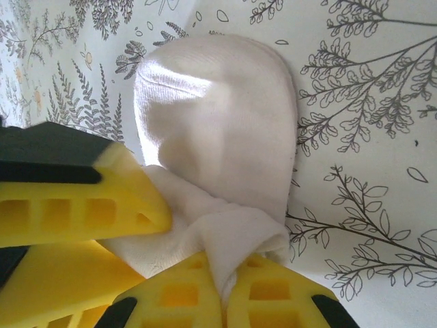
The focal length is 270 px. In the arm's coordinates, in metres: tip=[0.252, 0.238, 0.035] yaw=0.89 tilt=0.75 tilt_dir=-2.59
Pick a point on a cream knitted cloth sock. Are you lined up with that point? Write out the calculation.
Cream knitted cloth sock: at (218, 116)
Going straight down, the gripper lands at: (264, 237)
Offset right in the image: about -0.017 m
Offset up in the image: about 0.051 m
Image right, in the arm's axes = (cos(yaw), sin(yaw)) = (cos(0.89), sin(0.89)) = (0.629, 0.777)
Image up, in the arm's axes = (-sin(yaw), cos(yaw)) = (-0.777, 0.629)
Move = offset right * image right + offset up * image up = -0.017 * (0.629, 0.777) + 0.051 * (-0.777, 0.629) = (-0.050, 0.019) m
Goal = tip + move = (0.252, 0.238) + (-0.050, 0.019) = (0.202, 0.257) m
Distance to move = sqrt((-0.050)^2 + 0.019^2) = 0.053 m
Lined up (within 0.02 m)? 0.053 >= 0.02, so no
